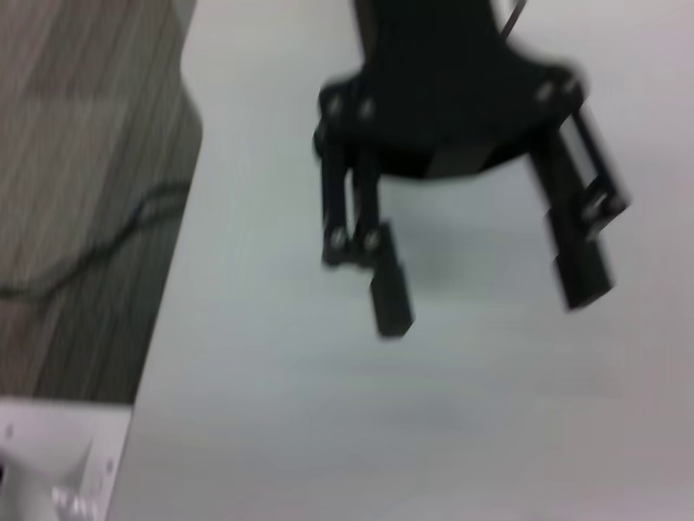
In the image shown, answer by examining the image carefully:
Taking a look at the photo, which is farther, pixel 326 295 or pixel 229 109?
pixel 229 109

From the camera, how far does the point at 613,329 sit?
293mm

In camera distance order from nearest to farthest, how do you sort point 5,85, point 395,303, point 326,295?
point 395,303
point 326,295
point 5,85

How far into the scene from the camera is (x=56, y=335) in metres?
1.181

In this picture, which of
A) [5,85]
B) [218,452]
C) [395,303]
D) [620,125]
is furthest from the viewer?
[5,85]

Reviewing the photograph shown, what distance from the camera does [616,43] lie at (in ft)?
1.237

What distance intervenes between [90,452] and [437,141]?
0.718 meters

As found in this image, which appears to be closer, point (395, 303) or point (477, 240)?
point (395, 303)

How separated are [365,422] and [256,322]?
2.72 inches

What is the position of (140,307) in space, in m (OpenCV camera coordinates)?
(-0.387, 0.082, 1.196)

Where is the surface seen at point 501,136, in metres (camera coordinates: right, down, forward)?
(0.042, -0.036, 0.189)

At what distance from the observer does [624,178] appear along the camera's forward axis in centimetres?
33.3

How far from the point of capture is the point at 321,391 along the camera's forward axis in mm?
285

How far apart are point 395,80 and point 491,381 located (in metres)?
0.147

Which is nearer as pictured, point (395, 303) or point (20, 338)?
point (395, 303)

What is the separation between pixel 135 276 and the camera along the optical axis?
4.027 ft

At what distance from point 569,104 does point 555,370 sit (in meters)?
0.131

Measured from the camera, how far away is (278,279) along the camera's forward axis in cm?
31.4

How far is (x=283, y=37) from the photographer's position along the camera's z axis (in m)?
0.392

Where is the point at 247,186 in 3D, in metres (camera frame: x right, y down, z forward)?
(-0.055, -0.040, 0.342)

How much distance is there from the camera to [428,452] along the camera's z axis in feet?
0.886

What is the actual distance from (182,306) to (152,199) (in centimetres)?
105.7

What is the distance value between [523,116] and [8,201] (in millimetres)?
1354
